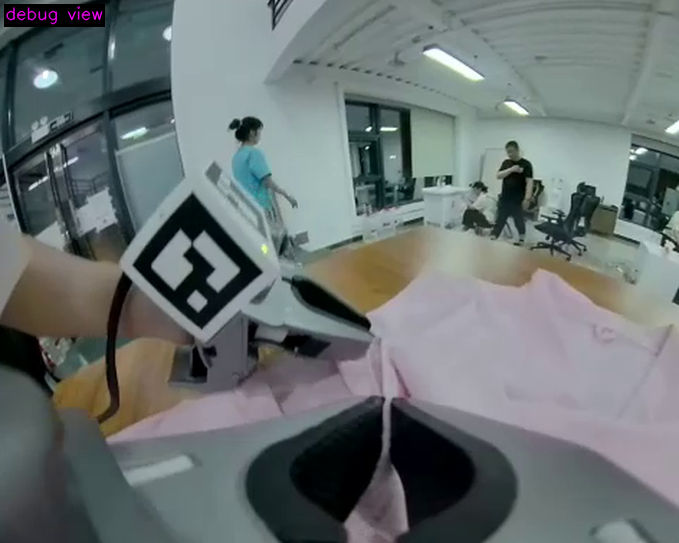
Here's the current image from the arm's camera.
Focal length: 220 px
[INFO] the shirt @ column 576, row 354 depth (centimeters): 13
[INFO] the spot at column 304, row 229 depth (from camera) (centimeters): 345
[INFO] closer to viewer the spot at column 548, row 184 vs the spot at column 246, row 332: spot at column 246, row 332
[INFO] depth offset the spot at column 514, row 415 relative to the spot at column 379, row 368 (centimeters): -8
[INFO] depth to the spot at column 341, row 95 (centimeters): 305
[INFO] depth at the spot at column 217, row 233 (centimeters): 10
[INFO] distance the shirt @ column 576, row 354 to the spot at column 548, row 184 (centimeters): 636
